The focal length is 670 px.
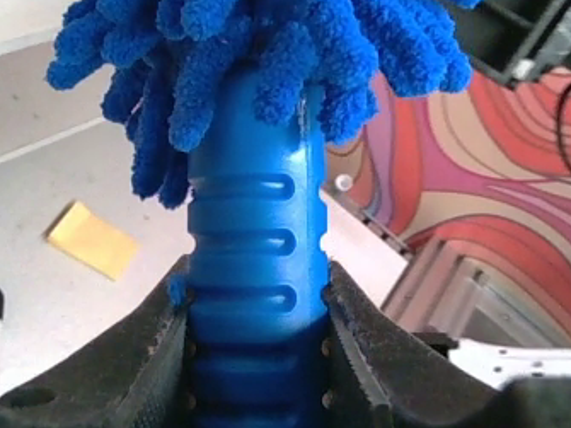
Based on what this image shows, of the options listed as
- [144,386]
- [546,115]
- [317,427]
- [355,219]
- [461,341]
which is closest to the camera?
[144,386]

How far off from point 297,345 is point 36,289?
53.9 cm

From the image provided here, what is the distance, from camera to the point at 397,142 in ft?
2.699

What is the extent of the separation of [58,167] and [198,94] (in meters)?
0.617

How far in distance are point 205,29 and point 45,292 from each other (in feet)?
1.799

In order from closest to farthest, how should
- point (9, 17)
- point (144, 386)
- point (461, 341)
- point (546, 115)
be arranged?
point (144, 386)
point (9, 17)
point (461, 341)
point (546, 115)

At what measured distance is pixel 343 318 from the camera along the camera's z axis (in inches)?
4.27

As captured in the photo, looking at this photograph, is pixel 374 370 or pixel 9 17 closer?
pixel 374 370

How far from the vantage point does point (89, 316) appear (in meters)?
0.603

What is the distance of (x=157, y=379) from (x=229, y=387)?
0.024 metres

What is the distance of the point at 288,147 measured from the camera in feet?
0.358

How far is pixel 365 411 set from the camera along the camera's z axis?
78mm

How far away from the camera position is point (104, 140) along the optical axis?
2.382ft

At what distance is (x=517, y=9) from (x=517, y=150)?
1.702 ft

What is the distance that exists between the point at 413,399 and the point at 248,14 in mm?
62

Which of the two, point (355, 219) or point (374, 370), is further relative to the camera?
point (355, 219)

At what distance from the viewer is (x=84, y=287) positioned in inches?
24.27

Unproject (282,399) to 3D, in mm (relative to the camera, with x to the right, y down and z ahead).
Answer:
(-1, 29, 105)

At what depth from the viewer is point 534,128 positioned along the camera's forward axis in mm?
723

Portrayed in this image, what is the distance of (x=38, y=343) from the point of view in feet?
1.862

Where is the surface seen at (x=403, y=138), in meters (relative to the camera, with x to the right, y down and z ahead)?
(0.142, -0.091, 0.817)

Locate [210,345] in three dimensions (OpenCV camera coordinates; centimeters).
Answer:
(-1.2, 2.1, 10.8)

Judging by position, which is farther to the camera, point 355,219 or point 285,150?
point 355,219
